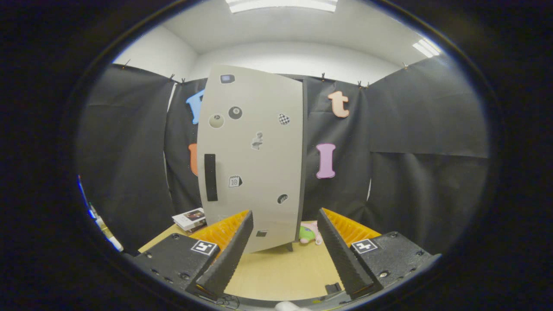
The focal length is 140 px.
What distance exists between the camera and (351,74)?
3.581ft

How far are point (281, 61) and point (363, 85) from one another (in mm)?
915

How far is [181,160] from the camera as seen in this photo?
2.961ft

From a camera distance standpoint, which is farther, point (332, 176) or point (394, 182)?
point (332, 176)

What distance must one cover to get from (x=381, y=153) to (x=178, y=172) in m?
1.693

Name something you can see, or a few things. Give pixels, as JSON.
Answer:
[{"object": "shoe cabinet", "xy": [252, 155]}, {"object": "wooden table", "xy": [276, 272]}, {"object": "dark vertical handle strip", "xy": [210, 177]}]

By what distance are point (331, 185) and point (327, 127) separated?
56.6 cm

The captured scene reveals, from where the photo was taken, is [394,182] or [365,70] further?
[365,70]

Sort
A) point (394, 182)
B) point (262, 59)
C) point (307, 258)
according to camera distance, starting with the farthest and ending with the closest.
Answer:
point (262, 59)
point (394, 182)
point (307, 258)

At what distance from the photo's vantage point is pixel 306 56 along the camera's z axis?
108.8cm

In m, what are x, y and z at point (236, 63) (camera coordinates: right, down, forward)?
(-0.454, -1.093, 1.047)

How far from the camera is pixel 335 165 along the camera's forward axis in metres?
1.108

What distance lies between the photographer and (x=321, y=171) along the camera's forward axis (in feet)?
3.610

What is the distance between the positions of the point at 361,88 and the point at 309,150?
0.967m

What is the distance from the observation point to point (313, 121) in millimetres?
1106

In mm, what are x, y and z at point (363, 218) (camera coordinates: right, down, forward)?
(821, 700, 1071)

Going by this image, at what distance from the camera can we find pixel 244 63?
105.4 cm

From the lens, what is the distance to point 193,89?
906 mm
